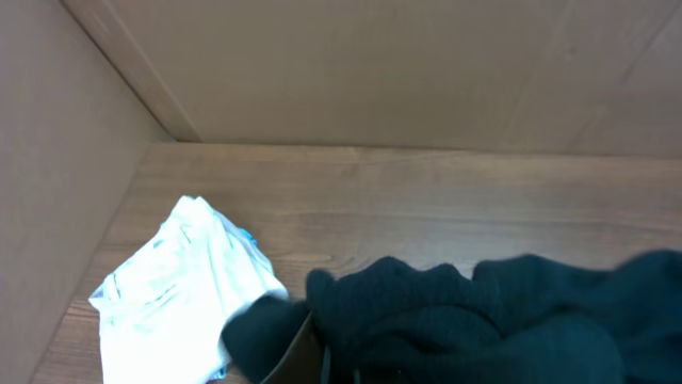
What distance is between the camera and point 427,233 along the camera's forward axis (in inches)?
25.31

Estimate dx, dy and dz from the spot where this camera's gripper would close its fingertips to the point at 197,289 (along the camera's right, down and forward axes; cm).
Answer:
(-21.1, 10.8, 41.1)

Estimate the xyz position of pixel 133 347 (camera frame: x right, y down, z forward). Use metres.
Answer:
(-0.291, 0.215, 0.478)

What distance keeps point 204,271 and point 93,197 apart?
0.334m

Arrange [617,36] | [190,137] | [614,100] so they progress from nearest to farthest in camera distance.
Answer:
[617,36] < [614,100] < [190,137]

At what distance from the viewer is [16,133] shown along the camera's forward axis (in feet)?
1.721

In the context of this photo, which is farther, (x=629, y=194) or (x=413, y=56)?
(x=629, y=194)

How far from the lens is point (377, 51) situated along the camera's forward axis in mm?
557

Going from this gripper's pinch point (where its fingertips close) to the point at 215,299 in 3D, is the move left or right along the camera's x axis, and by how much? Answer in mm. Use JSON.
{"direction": "left", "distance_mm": 182}

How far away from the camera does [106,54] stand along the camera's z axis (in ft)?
2.109

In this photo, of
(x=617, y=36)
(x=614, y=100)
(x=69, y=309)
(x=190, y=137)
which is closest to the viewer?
(x=617, y=36)

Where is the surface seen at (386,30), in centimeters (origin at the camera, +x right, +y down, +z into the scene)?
(6.7, -24.6, 52.3)

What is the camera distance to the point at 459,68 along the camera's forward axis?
1.853ft

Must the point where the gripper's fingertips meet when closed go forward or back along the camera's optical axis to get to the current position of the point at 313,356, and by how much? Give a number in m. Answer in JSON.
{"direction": "back", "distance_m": 0.032}

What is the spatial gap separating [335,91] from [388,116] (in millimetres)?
118

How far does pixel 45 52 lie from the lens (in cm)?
56.0

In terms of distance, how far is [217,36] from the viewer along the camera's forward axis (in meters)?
0.571

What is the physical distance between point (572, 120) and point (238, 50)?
611 millimetres

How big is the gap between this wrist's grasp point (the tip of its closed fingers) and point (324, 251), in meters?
0.552

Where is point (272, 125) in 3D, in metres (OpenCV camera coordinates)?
(-0.151, -0.146, 0.747)

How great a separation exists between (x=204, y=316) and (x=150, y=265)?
0.141 metres

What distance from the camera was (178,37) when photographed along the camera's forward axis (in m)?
0.584

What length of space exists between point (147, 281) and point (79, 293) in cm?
21.5

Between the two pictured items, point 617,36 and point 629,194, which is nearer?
point 617,36

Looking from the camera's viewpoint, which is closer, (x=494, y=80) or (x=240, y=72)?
(x=494, y=80)

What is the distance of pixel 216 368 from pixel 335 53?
51.0 centimetres

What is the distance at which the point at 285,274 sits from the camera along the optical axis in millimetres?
622
